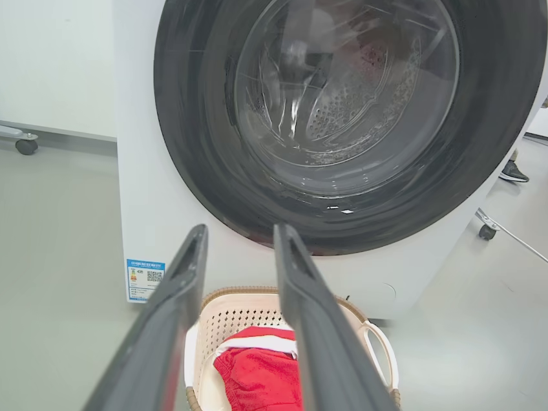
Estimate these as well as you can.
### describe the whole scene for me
A white front-loading washing machine with a big dark round door stands on a pale grey floor. In front of it is a light-coloured basket with red and white fabric inside, and two grey gripper fingers reach in from the bottom of the view. Part of a person's shoe and some caster wheels show in the background.

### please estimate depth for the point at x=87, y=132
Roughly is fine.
121 cm

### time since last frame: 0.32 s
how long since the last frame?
It's been 0.32 s since the last frame.

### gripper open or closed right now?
The gripper is open, with a gap between its two fingers.

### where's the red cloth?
in the basket

